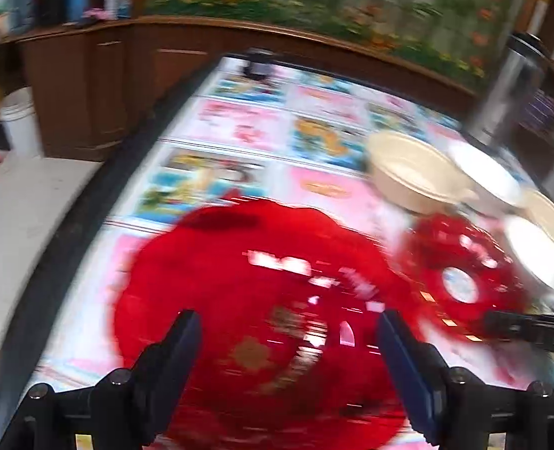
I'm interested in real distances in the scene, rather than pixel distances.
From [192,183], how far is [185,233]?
115 mm

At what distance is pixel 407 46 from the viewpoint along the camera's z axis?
1.185 m

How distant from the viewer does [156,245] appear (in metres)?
0.204

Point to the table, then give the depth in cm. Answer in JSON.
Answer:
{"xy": [240, 129], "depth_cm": 41.5}

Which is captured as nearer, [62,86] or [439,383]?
[439,383]

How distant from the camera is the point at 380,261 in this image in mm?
231

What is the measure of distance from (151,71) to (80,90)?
359 millimetres

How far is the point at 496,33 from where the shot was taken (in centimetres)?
103.9

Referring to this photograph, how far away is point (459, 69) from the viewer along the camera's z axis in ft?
3.922

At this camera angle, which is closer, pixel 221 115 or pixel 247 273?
pixel 247 273

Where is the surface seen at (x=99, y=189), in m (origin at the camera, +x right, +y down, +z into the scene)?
(-0.189, -0.038, 0.287)

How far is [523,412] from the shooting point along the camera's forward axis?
0.048 m

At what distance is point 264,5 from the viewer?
3.624 ft

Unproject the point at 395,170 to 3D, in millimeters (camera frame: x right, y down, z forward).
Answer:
(170, -80, 417)

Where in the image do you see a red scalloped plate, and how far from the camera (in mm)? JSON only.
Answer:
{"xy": [260, 335], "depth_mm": 206}

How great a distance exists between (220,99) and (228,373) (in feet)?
1.398

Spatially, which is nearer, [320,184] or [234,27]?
[320,184]

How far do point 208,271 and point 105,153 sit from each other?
1.568 meters

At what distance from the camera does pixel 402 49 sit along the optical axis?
3.906 ft
